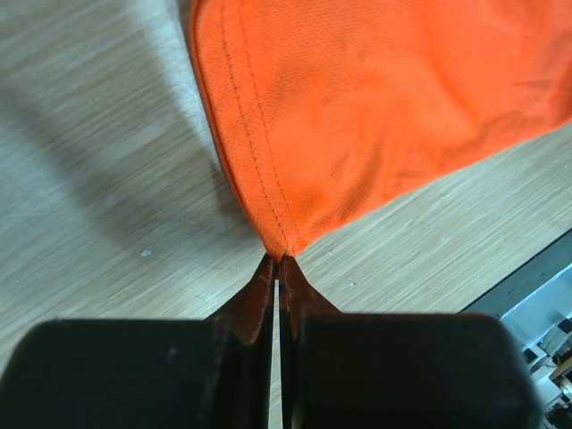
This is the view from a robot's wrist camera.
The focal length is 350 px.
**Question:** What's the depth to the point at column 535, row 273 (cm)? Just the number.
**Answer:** 42.5

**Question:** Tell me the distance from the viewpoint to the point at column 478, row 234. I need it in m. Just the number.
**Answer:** 0.276

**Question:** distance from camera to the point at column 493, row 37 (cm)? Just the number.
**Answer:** 15.4

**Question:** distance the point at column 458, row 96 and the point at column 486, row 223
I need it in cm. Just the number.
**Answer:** 14.7

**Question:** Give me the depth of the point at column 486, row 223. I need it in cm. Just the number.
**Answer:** 27.2

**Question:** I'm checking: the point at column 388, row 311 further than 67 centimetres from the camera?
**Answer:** No

